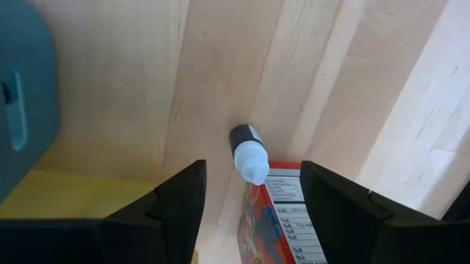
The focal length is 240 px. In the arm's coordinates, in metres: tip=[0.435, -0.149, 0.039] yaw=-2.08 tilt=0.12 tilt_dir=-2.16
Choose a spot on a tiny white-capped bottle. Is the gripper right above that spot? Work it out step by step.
Tiny white-capped bottle: pixel (248, 151)
Where the gripper would land: (253, 163)
Offset right in the picture ≈ -0.001 m
Offset up in the picture ≈ 0.003 m
Picture right, in the arm's axes = (cos(yaw), sin(yaw)) = (cos(-2.08), sin(-2.08)) = (-0.487, -0.873)
Picture up, in the arm's axes = (-sin(yaw), cos(yaw)) = (0.873, -0.487)
Move = offset right * picture right + offset up * picture up = -0.001 * (-0.487, -0.873) + 0.003 * (0.873, -0.487) = (0.003, -0.001) m
Goal = tip + move = (0.435, -0.149) + (0.003, -0.001) = (0.438, -0.150) m
Length of the move = sqrt(0.003^2 + (-0.001)^2) = 0.003 m
Lined up (within 0.02 m)? 0.003 < 0.02, so yes
